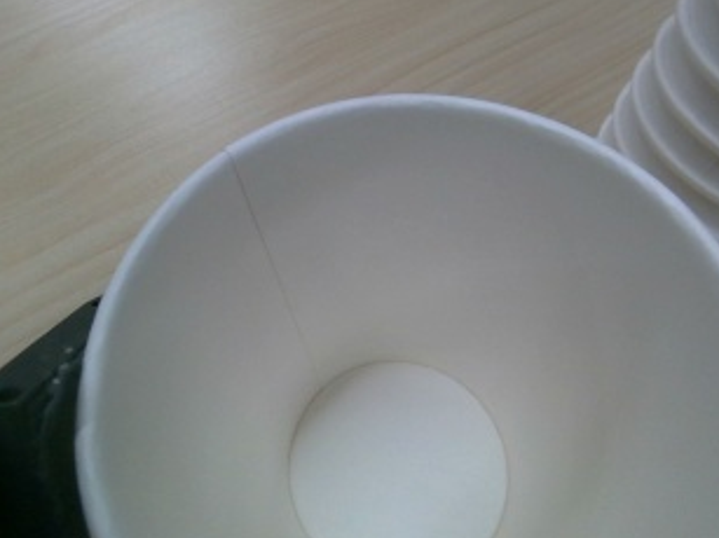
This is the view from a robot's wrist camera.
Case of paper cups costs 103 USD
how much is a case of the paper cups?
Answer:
103 USD
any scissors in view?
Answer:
No, none visible
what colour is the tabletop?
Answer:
Light brown, wood grain
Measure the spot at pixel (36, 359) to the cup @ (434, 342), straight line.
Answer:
8.2cm
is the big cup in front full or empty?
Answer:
The big cup is empty.
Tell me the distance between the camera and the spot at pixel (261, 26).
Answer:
24.8cm
